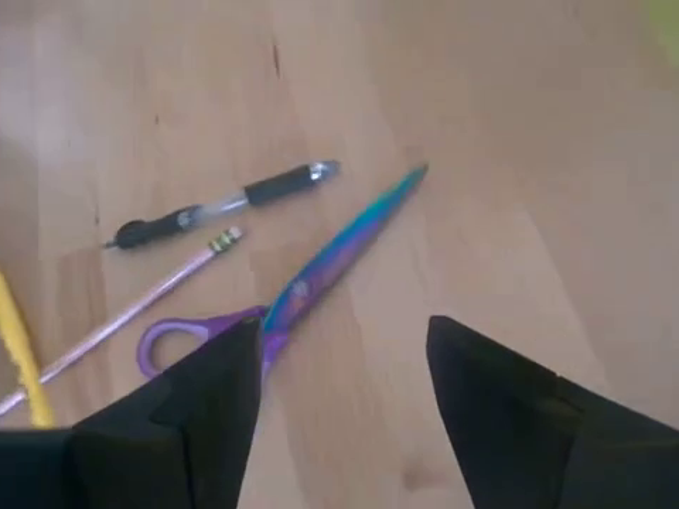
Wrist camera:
Prompt: Which sits further from the lens, the spot at pixel <535, 434> or the spot at pixel <215, 68>? Tell me briefly.
Response: That's the spot at pixel <215, 68>.

Prompt: Which sits further from the lens, the spot at pixel <169, 293> or the spot at pixel <202, 351>? Tell me briefly.
Response: That's the spot at pixel <169, 293>.

Prompt: Which sits further from the lens, the spot at pixel <160, 156> or the spot at pixel <285, 407>? Tell me briefly.
Response: That's the spot at pixel <160, 156>.

Prompt: Depth to the spot at pixel <429, 40>, please. Tell me briefly.
Response: 10 inches from the camera.

